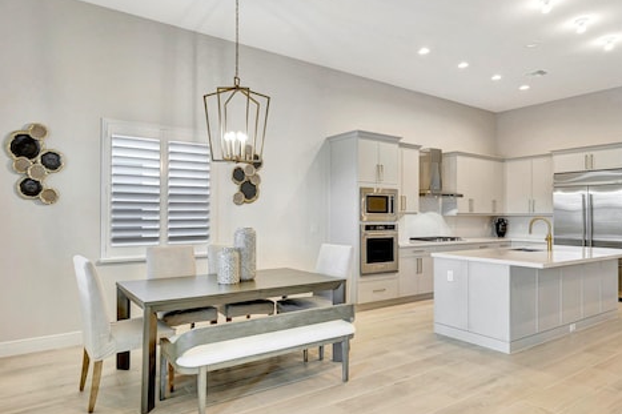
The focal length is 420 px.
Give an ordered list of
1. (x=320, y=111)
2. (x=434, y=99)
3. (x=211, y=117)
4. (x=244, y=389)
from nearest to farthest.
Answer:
(x=244, y=389) → (x=211, y=117) → (x=320, y=111) → (x=434, y=99)

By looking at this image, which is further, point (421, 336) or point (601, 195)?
point (601, 195)

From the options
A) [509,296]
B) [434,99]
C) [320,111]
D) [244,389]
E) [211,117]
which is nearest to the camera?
[244,389]

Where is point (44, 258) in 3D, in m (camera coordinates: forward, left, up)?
(3.72, 2.41, -0.47)

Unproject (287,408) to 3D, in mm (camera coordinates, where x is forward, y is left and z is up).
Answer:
(2737, 158, -1288)

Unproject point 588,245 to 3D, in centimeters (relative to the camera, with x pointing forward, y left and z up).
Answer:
(649, -405, -56)

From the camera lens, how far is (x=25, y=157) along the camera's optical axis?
3597 mm

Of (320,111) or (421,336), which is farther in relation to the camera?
(320,111)

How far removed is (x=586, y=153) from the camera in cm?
655

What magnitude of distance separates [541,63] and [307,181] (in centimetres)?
338

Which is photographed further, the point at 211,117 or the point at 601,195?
the point at 601,195

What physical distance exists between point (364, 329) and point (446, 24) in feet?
10.9

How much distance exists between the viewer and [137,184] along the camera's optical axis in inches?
164

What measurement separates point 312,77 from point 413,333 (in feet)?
11.1

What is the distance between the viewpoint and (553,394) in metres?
3.04

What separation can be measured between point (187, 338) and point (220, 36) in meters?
3.47

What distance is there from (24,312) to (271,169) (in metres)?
2.91

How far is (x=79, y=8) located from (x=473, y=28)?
397 centimetres

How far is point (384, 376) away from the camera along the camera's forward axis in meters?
3.31

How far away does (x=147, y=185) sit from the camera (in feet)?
13.9

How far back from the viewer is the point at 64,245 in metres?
3.81

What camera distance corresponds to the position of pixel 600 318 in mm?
4929

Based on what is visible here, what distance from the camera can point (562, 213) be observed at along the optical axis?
266 inches
